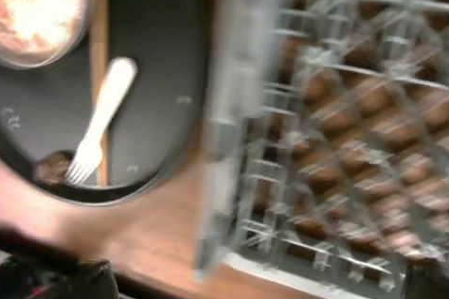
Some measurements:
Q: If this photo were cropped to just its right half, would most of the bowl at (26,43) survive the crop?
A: no
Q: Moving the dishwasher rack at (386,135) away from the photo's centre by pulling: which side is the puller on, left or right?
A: right
